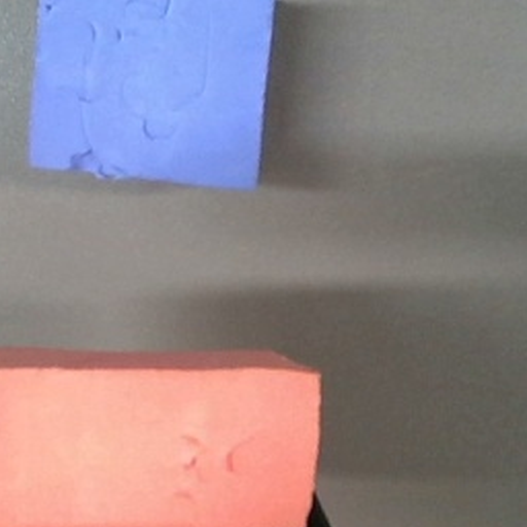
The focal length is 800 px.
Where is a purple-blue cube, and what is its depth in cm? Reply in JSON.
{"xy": [153, 44], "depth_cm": 20.6}
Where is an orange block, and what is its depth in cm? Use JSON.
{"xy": [120, 497], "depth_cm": 13.1}
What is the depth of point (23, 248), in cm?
27.8
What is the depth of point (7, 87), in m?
0.270
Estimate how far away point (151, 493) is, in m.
0.131
